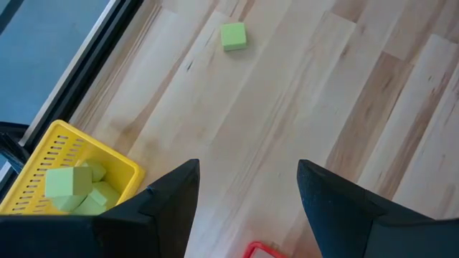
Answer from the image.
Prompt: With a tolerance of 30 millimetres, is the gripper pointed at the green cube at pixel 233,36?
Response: no

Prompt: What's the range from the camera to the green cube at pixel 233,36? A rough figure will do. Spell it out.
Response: two hundred ninety-eight millimetres

